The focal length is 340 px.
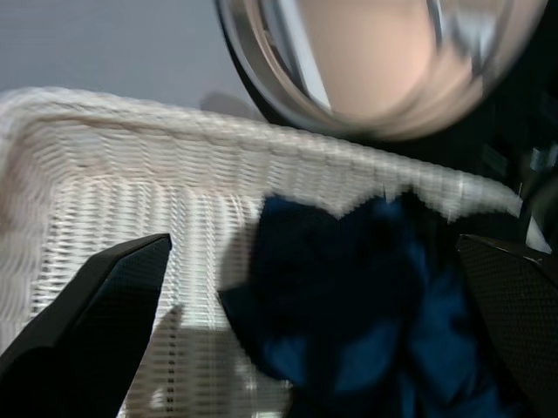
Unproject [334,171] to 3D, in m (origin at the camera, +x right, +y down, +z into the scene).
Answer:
(0.043, -0.030, 0.260)

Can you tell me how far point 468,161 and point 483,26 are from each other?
0.408 feet

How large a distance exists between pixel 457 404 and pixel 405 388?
1.28 inches

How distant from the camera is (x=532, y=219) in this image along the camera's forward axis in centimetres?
33.7

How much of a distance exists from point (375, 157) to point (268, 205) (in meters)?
0.09

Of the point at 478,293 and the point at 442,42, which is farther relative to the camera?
the point at 442,42

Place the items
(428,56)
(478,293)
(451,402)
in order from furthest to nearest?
(428,56)
(451,402)
(478,293)

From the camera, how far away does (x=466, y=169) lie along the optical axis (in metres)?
0.34

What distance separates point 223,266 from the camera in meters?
0.25

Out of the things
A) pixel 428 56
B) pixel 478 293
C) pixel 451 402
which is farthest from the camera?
pixel 428 56

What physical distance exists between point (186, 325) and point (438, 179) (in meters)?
0.23

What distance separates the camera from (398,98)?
0.995 feet

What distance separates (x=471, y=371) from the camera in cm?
20.8

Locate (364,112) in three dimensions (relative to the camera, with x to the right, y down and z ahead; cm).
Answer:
(8.1, -9.2, 31.6)

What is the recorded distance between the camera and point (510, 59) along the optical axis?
263mm

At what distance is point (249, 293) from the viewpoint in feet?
0.78

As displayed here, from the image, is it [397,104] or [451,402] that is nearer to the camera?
[451,402]

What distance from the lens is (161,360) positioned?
0.20 m

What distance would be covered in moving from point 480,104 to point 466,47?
5.3 centimetres

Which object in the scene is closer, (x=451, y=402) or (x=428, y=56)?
(x=451, y=402)

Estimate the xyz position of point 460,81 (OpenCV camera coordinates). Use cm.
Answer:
(15.4, -11.0, 28.4)

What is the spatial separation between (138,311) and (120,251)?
16mm

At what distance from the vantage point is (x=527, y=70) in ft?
0.86
